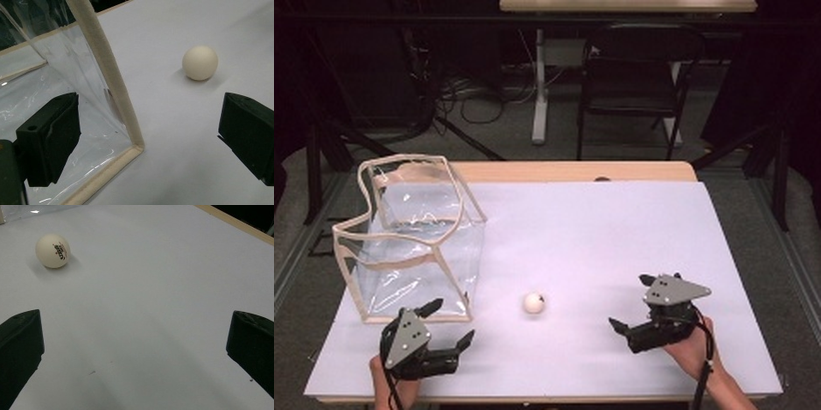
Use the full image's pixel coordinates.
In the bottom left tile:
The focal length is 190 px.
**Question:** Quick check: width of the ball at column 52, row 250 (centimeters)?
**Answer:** 3.7 centimeters.

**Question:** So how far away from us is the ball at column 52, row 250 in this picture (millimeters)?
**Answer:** 210 millimeters.

